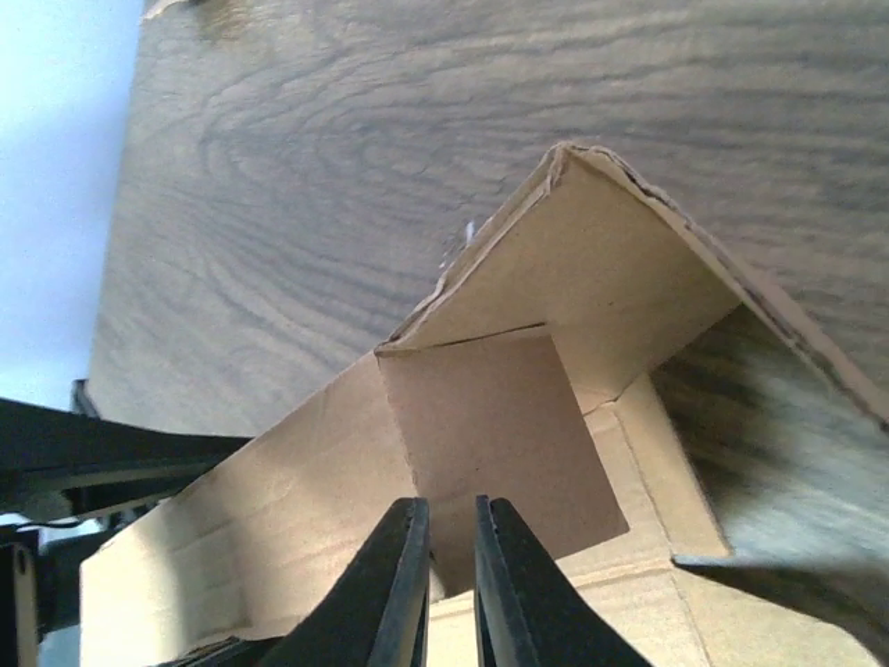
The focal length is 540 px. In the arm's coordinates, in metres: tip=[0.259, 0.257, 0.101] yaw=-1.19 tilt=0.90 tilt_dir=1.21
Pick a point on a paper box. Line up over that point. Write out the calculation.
Paper box: at (510, 389)
Spot straight below the gripper: (450, 529)
Offset right in the picture ≈ 0.001 m
Offset up in the picture ≈ 0.025 m
Picture right, in the arm's axes = (cos(yaw), sin(yaw)) = (cos(-1.19), sin(-1.19)) = (0.372, -0.928)
Picture up, in the arm's axes = (-sin(yaw), cos(yaw)) = (0.928, 0.372)
Move = offset right × picture right + offset up × picture up = 0.001 × (0.372, -0.928) + 0.025 × (0.928, 0.372) = (0.024, 0.008) m
Target = tip + move = (0.259, 0.257) + (0.024, 0.008) = (0.283, 0.265) m
Distance to move = √(0.024² + 0.008²) = 0.025 m
Already lined up (within 0.02 m)? 0.025 ≥ 0.02, so no
